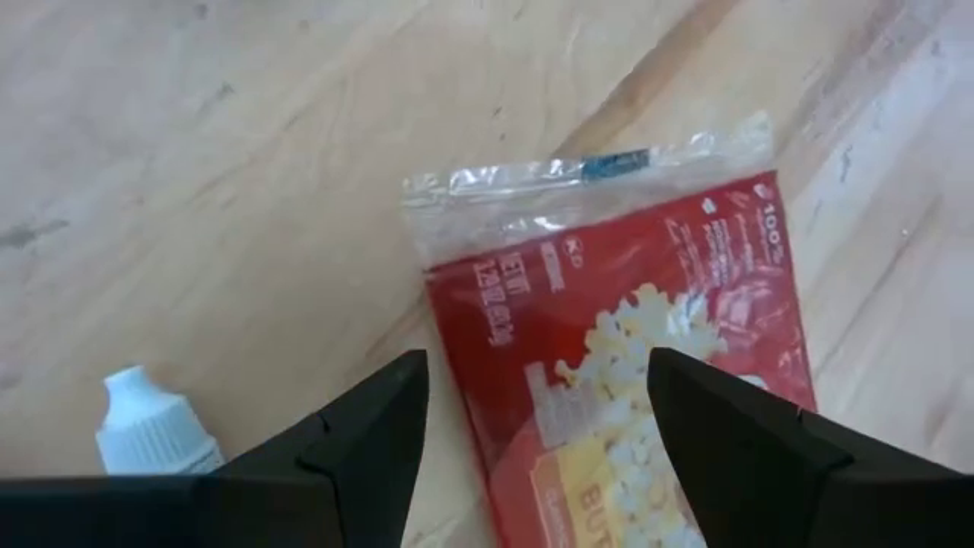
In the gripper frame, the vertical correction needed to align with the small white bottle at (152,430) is 2 millimeters down.
